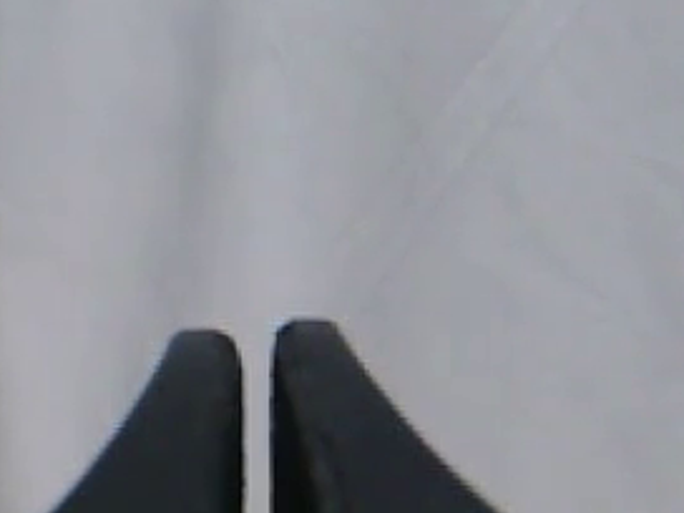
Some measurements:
please estimate depth for pixel [584, 363]
Measure in cm. 73.2 centimetres
Looking at this photo, what's the depth of pixel [607, 124]? Measure in cm. 71.3 centimetres
40 centimetres: is pixel [549, 386] farther than that from the camera? yes
Camera-wise, pixel [531, 285] or pixel [310, 504], which is closer? pixel [310, 504]
